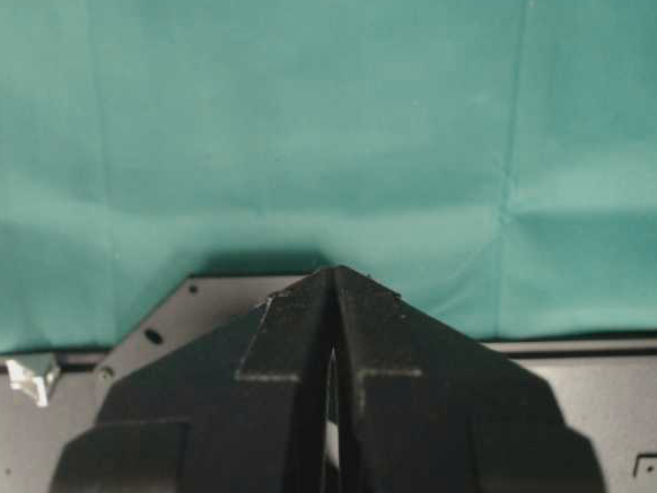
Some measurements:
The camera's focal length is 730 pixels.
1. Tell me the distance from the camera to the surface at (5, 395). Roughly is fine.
435 mm
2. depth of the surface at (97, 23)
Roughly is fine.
358 mm
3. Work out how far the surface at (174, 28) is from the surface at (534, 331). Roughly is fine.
267 mm
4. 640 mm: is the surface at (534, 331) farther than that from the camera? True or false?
false
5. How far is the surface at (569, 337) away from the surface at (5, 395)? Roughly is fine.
340 mm
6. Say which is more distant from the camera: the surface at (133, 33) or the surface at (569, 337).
the surface at (569, 337)
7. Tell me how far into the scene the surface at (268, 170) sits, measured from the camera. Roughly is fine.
392 mm
